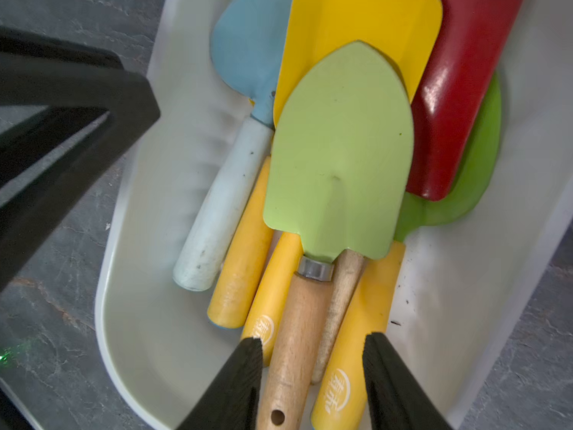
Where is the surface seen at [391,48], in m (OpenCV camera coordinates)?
(0.050, -0.073, 0.116)

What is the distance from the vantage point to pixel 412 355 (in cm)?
14.9

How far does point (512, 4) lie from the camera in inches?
3.80

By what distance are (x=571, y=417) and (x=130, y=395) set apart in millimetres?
238

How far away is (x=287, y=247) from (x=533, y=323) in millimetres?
146

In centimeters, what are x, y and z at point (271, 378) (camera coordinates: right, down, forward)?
(-0.7, 7.8, 13.4)

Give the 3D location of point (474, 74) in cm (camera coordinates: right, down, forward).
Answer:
(8.4, -5.9, 10.6)

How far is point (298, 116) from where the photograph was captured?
0.453 ft

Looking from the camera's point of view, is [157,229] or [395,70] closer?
[395,70]

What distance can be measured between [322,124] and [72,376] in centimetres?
29.3

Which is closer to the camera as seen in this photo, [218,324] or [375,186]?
[375,186]

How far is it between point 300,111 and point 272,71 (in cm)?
2.5

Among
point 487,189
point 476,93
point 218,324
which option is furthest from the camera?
point 218,324

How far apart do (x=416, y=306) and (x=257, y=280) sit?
0.322 feet

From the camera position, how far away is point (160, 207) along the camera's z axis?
13.8 centimetres

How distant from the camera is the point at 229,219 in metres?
0.148

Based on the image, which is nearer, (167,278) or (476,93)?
(476,93)

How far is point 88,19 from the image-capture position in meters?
0.208

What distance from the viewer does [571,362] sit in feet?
0.416

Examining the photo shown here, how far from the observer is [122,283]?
0.439 feet

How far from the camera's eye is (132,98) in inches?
4.00

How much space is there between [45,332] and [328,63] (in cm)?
31.5

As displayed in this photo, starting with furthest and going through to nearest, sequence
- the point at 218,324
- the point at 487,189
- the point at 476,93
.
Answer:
the point at 218,324 → the point at 487,189 → the point at 476,93
